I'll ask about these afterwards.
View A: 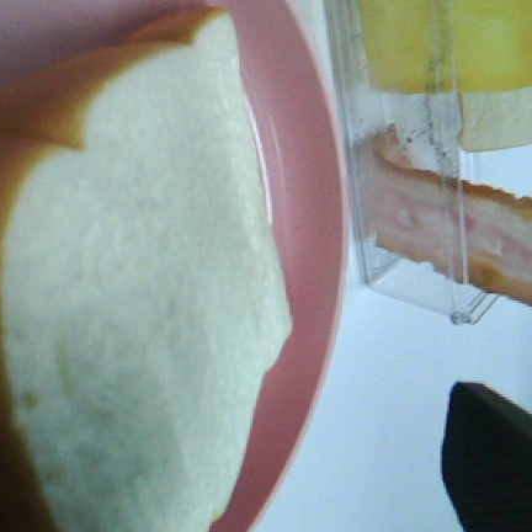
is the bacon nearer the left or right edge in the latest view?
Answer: Right
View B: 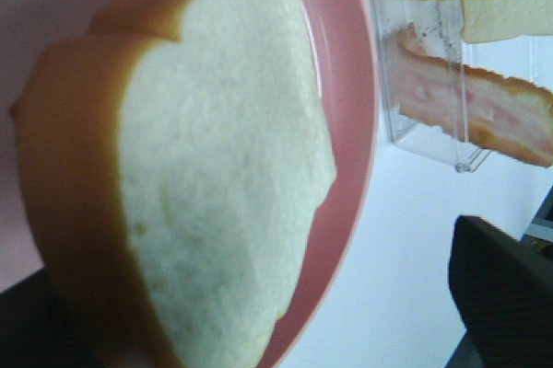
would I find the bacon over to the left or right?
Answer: Right
